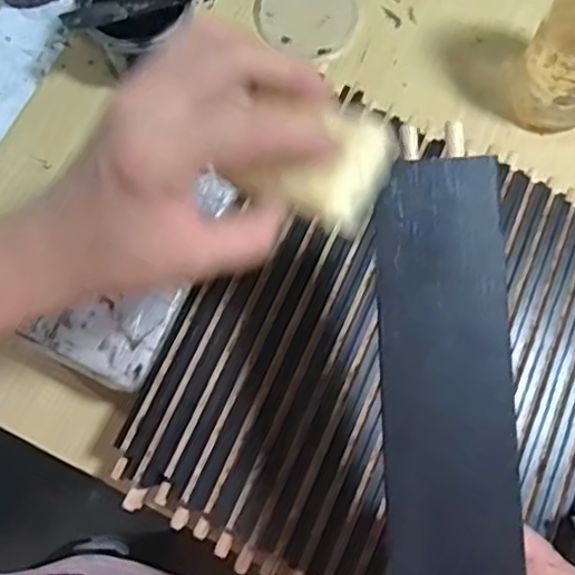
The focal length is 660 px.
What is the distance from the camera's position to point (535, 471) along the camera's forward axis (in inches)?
15.97

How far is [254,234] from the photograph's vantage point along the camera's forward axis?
0.274 m

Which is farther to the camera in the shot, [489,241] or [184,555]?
[184,555]

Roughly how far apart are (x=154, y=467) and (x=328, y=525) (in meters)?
0.109

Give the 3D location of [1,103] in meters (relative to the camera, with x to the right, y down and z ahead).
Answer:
(-0.240, -0.155, 0.535)

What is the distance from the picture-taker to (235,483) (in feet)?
1.317

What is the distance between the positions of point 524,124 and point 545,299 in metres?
0.163

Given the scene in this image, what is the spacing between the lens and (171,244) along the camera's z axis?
25.7 centimetres

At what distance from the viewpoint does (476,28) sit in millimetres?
535

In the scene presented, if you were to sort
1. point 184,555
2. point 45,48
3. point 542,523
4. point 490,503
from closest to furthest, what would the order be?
point 490,503
point 542,523
point 45,48
point 184,555

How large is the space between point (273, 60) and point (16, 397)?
1.066 ft

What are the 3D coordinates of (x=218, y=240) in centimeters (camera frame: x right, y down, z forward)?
(-2.8, -2.0, 26.6)

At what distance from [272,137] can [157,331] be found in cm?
20.6

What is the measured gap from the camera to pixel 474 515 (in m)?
0.276

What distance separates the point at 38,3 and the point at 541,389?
492mm

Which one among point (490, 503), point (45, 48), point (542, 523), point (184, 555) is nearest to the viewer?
point (490, 503)

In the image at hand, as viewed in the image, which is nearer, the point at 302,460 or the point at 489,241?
the point at 489,241

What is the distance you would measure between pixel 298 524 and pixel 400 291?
0.584 feet

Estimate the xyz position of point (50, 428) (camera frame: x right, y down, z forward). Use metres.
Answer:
(-0.165, 0.097, 0.463)

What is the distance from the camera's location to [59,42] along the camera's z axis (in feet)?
1.771

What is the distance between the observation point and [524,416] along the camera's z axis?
1.354ft

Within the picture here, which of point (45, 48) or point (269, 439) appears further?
point (45, 48)

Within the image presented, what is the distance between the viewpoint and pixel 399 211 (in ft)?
0.934
